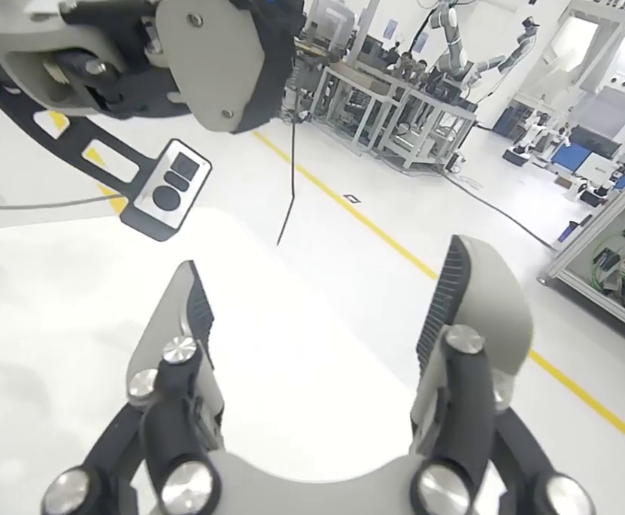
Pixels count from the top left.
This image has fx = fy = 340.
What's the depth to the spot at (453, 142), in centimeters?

It's about 407.5 cm away.

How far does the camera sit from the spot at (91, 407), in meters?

About 0.308 m.

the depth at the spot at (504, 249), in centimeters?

Approximately 297.0 cm.

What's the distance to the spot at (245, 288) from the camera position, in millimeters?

That's 500 mm.

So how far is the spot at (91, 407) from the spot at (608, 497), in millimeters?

Roughly 1793 mm in a straight line.

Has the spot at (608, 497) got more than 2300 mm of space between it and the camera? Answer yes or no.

no

